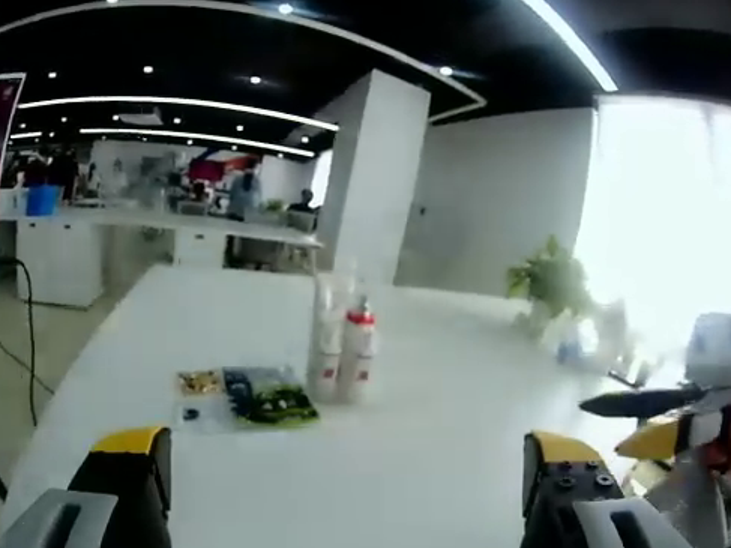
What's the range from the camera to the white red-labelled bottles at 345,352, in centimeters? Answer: Roughly 43.8 centimeters.
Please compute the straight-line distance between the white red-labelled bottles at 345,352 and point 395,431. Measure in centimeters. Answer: Roughly 13.3 centimeters.
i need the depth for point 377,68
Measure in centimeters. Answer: Roughly 288.9 centimeters.
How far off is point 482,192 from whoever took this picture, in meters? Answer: Roughly 3.027 meters.
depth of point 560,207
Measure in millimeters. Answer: Roughly 2288 millimeters.
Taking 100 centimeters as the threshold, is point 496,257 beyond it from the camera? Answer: Yes.
